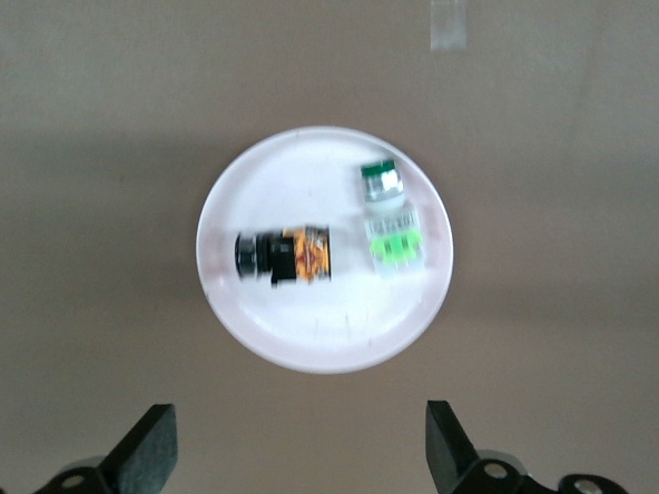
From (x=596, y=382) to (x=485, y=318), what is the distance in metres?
0.113

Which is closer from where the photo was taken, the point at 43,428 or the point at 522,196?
the point at 522,196

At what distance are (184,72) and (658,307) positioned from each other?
395 millimetres

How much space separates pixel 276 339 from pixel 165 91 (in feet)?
0.660

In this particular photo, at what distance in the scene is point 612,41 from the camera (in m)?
0.279

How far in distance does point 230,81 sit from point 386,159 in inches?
4.68

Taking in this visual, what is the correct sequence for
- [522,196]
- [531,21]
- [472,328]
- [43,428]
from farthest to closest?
[43,428], [472,328], [522,196], [531,21]

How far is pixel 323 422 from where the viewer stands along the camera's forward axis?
375mm

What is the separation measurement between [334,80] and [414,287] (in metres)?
0.161

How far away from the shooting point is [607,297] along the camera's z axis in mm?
332

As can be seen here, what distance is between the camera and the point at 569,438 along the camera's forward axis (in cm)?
37.2

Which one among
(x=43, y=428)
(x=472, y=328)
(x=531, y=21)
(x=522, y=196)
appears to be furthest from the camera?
(x=43, y=428)

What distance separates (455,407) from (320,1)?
0.329 m

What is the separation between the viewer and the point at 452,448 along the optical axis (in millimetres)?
116

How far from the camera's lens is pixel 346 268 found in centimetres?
33.0

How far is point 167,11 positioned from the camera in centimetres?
28.3

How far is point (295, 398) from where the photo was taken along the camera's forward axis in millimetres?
369

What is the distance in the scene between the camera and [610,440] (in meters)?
0.371

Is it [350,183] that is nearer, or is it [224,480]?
[350,183]

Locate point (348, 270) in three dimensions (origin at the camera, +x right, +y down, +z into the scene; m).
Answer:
(0.015, 0.018, 0.330)

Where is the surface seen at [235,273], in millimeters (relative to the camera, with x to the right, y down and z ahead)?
(-72, 20, 331)

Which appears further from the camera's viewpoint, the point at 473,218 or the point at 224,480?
the point at 224,480

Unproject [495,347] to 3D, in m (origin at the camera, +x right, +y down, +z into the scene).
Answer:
(0.135, 0.082, 0.348)
